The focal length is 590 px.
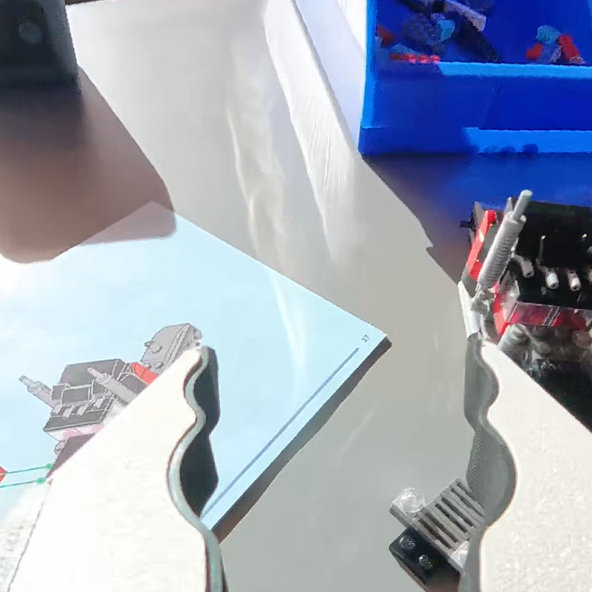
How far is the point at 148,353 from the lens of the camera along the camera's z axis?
0.222m

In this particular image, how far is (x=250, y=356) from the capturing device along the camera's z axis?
22.4 cm

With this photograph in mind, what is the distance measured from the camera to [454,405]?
0.215 meters

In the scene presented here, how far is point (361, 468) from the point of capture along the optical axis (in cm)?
19.2

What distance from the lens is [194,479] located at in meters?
0.099

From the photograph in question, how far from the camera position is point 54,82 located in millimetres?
346

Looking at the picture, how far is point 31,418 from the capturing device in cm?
19.7

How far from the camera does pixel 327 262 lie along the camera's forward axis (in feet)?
0.881
